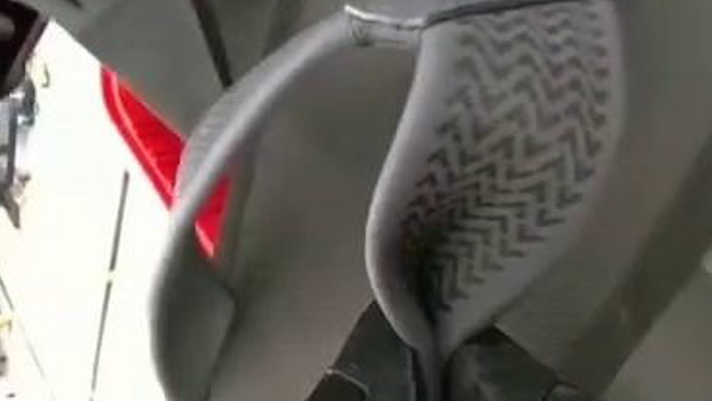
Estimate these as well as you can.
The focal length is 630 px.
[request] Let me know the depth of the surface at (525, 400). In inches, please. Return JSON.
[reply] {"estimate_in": 2.7}
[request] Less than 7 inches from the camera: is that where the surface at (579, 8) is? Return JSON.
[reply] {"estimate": true}
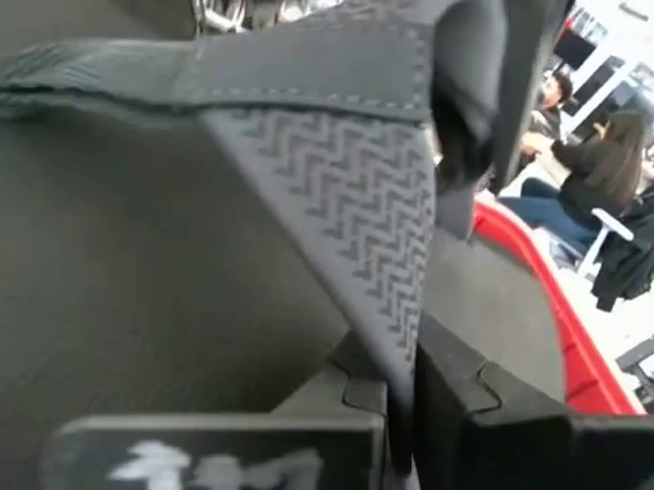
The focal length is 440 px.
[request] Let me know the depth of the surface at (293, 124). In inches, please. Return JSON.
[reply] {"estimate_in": 3.0}
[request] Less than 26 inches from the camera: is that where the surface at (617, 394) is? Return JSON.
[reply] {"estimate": true}
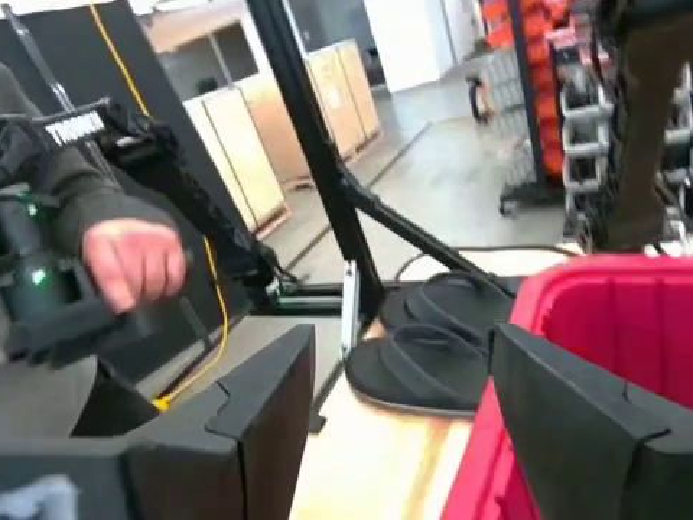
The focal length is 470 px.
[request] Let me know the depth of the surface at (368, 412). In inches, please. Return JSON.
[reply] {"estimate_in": 23.6}
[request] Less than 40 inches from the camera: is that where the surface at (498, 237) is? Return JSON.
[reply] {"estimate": false}
